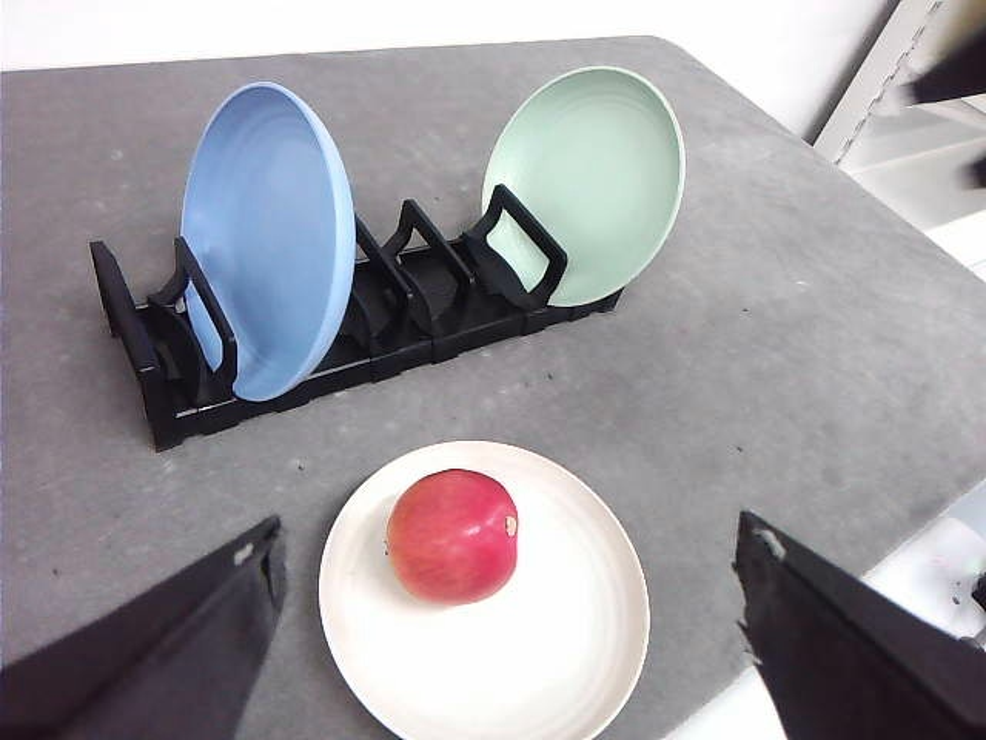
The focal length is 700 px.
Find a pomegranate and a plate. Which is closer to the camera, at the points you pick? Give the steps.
Pomegranate: at (450, 534), depth ≈ 39.3 cm
Plate: at (570, 649), depth ≈ 43.3 cm
Depths: 39.3 < 43.3
Closer: pomegranate
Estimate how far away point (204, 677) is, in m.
0.096
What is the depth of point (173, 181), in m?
0.630
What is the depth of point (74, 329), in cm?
50.4
